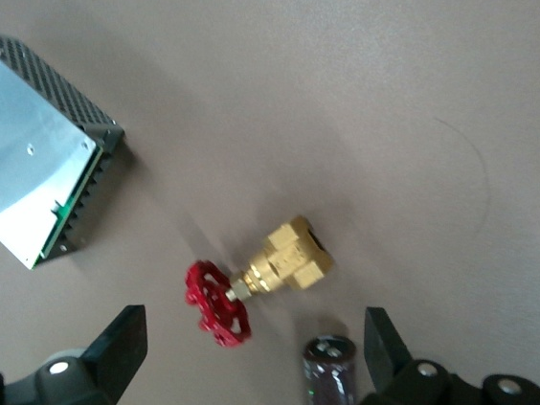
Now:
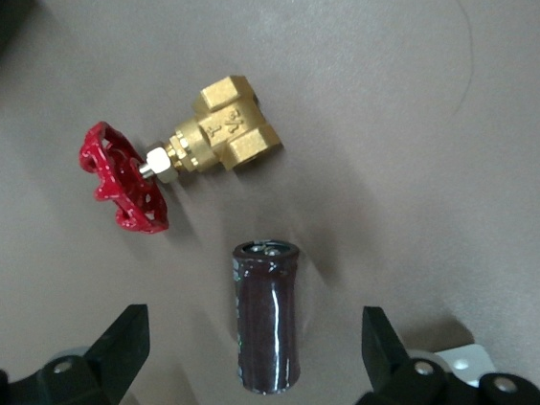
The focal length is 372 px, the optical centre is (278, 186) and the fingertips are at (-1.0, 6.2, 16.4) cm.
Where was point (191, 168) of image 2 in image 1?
[265, 291]
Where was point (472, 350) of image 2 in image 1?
out of view
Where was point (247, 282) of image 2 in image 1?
[316, 382]
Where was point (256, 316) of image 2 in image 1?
out of view
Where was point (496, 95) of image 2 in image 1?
[512, 215]
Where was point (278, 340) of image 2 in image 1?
out of view
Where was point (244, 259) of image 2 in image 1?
[312, 362]
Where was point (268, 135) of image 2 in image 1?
[323, 262]
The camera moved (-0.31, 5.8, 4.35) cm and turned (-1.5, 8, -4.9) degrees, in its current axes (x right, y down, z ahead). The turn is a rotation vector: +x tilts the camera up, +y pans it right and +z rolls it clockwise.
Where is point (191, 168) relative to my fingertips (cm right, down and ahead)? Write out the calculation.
Match in image 1: (265, 291)
Lens distortion: small
With the camera's turn undone = (265, 291) rotated by (1.5, -8, 4.9) degrees = (204, 278)
Disparity in y = 278 - 168 = 110 px
Pixels from centre = 278 - 186 = 92 px
Depth = (focal length * move down - pixels from centre * move ahead) / disparity = (372 * 5.8 - 92 * 4.35) / 110 = (2157.6 - 400.2) / 110 = 1757.4 / 110 = 16.0 cm
Right of the camera = (x - centre x) * depth / focal length = (191 - 278) * 16.0 / 372 = -3.7 cm
Down from the camera = (y - centre y) * depth / focal length = (168 - 186) * 16.0 / 372 = -0.8 cm
From the fingertips = (right, down, depth) - fingertips = (-3.7, -0.8, 16.0) - (-1.0, 6.2, 16.4) = (-2.7, -7.0, -0.4) cm
Would closing now pinch that exact spot? no
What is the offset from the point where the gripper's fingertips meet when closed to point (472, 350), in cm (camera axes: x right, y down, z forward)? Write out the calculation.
Match in image 1: out of view, so can't triangulate
Estimated depth ~ 16.5 cm
Right of the camera ~ 8.7 cm
Down from the camera ~ 7.4 cm
From the fingertips = (right, down, depth) - fingertips = (8.7, 7.4, 16.5) - (-1.0, 6.2, 16.4) = (9.7, 1.2, 0.1) cm
Would closing now pinch that exact spot? no
